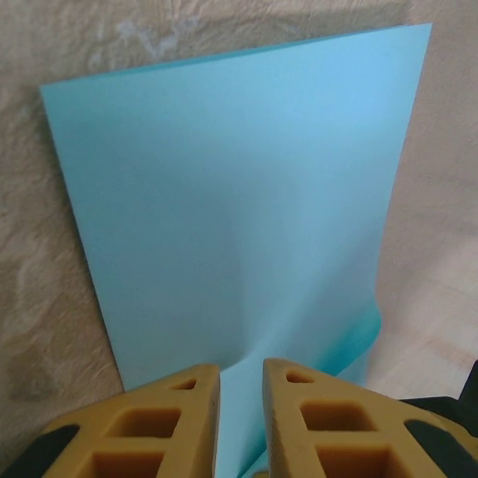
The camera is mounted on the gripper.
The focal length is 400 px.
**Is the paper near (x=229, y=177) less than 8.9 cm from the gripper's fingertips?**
Yes.

